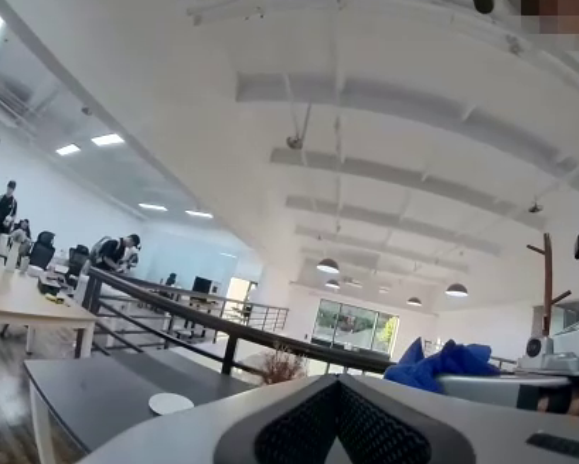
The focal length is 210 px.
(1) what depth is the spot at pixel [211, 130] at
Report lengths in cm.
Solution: It's about 274.2 cm away.
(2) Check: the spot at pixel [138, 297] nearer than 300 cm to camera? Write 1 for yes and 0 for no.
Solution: 1
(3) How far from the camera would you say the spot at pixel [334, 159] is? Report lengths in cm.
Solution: Roughly 384.5 cm.
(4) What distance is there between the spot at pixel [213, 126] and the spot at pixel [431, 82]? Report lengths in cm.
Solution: Looks like 263.6 cm.
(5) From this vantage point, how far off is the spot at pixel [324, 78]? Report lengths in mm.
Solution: It's roughly 2376 mm from the lens.
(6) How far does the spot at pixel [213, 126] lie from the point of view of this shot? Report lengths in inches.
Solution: Roughly 107.9 in.
